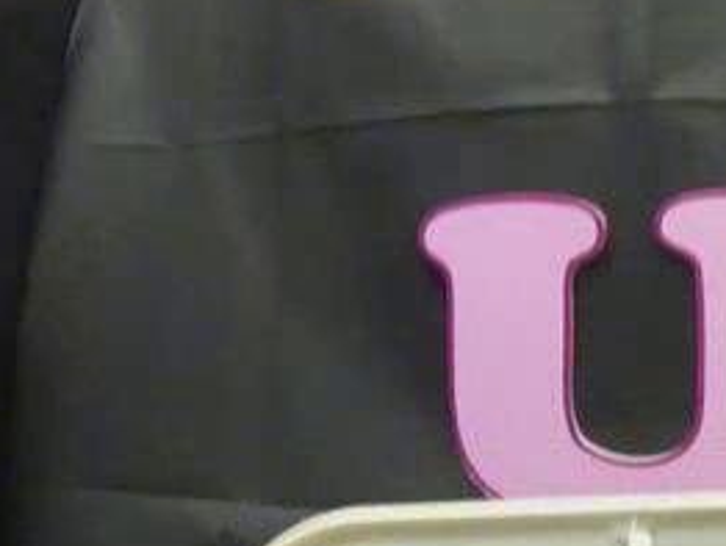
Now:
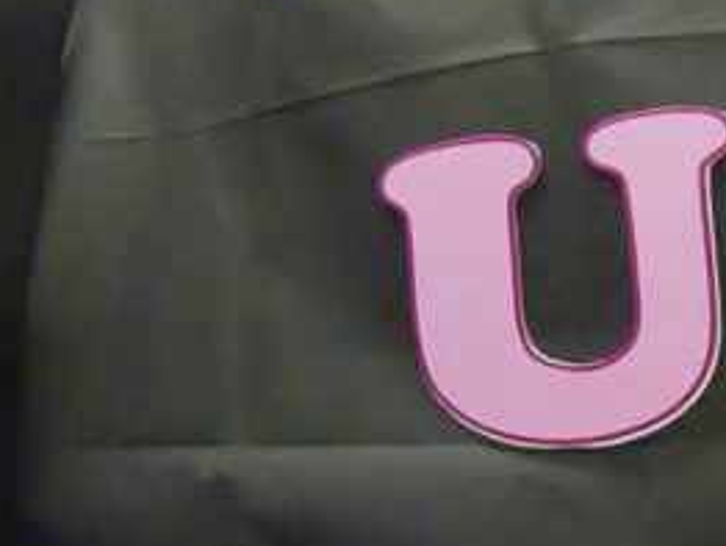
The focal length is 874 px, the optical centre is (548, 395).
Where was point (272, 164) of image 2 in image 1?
[301, 194]
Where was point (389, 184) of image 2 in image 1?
[432, 235]
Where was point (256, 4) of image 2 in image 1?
[291, 5]
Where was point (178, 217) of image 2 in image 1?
[191, 247]
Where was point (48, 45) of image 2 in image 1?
[53, 38]
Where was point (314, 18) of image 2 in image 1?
[356, 29]
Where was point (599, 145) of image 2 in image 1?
[674, 222]
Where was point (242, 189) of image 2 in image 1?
[265, 224]
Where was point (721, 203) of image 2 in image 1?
out of view
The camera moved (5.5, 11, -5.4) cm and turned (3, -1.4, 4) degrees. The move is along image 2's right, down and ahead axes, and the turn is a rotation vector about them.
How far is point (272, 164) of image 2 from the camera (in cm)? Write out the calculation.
In image 1: (301, 194)
Lens distortion: too large to triangulate
Depth ≈ 76.0 cm
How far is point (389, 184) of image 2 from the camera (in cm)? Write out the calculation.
In image 1: (432, 235)
Lens distortion: too large to triangulate
Depth ≈ 72.6 cm
